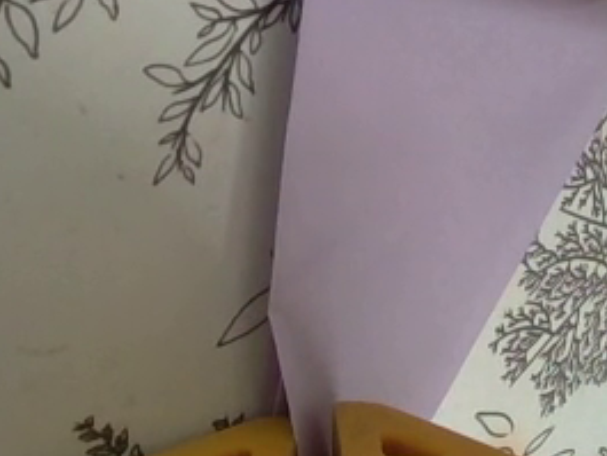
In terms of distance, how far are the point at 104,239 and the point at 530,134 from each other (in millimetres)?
54

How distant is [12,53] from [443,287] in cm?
5.8

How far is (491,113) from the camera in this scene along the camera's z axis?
0.099 metres

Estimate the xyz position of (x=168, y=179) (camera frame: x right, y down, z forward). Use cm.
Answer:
(-1.1, -0.4, 7.7)

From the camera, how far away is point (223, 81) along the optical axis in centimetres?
7.7

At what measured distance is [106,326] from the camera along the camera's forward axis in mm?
78

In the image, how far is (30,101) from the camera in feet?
0.219

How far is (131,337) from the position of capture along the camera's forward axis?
8.0 cm

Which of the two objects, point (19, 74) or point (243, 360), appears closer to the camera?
point (19, 74)

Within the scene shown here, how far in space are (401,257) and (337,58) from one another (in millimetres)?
25

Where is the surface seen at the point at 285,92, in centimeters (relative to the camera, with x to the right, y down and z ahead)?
(-0.2, -1.2, 8.2)

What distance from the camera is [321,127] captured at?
0.085 meters

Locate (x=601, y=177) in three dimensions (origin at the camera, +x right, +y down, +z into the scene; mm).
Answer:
(40, -7, 121)

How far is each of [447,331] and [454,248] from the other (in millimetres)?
11

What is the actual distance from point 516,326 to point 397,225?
0.031 metres

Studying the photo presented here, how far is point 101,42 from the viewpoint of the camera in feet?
0.225

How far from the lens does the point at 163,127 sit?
0.075 metres

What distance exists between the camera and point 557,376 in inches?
5.07
